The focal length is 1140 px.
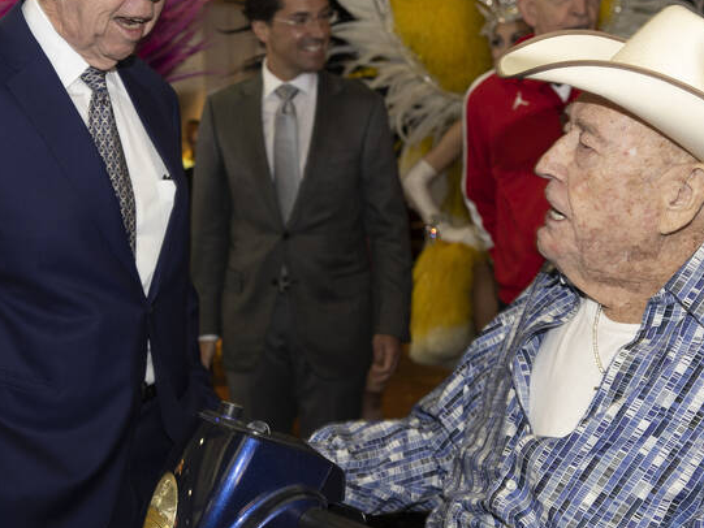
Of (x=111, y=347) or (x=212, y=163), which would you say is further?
(x=212, y=163)

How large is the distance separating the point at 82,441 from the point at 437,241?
7.96 feet

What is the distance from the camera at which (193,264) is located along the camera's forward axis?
151 inches

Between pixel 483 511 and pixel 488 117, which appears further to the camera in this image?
pixel 488 117

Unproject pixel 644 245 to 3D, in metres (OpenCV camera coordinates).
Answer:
(0.39, -0.02, 1.55)

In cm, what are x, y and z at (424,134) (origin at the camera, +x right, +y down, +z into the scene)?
(24, -43, 391)

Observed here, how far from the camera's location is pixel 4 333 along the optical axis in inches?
69.6

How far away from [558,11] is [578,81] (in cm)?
166

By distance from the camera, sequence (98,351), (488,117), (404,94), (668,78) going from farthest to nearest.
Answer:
(404,94) → (488,117) → (98,351) → (668,78)

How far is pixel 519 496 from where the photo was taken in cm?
152

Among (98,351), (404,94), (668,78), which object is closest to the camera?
(668,78)

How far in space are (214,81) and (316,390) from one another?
25.8 feet

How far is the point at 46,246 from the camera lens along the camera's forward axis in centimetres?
175

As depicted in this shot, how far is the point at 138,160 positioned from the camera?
6.50ft

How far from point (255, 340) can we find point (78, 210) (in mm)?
1910

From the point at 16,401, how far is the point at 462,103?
2.31 m

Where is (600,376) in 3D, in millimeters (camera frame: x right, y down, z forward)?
(342, 157, 1594)

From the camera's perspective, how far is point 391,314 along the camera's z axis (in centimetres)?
375

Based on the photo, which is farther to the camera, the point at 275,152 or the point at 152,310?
the point at 275,152

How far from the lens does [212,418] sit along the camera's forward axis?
1265 millimetres

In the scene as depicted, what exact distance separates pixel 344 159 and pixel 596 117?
6.89 feet

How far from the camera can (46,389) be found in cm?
175

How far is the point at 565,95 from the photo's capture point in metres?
3.10
